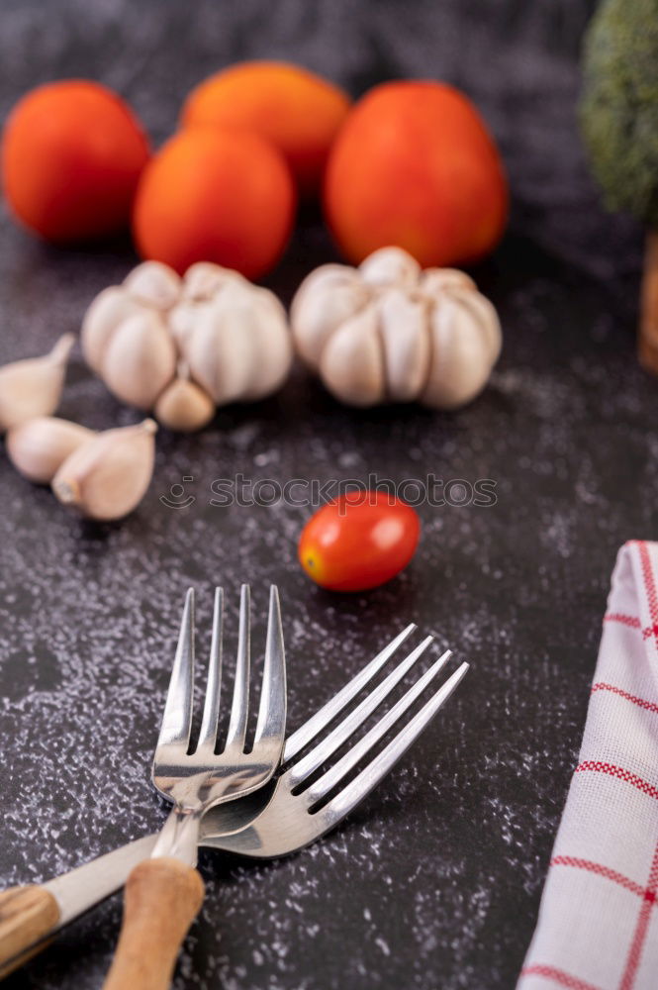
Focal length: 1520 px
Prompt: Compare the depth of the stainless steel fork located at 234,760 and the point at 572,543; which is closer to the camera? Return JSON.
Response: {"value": "stainless steel fork located at 234,760"}

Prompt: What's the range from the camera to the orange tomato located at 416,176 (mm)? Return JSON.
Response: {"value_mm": 451}

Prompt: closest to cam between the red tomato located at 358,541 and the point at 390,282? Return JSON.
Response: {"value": "red tomato located at 358,541"}

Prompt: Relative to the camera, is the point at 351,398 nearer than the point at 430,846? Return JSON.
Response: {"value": false}

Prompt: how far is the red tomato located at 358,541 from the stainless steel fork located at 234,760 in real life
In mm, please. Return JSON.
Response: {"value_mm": 65}

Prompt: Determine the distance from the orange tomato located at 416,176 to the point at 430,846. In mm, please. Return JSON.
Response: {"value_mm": 221}

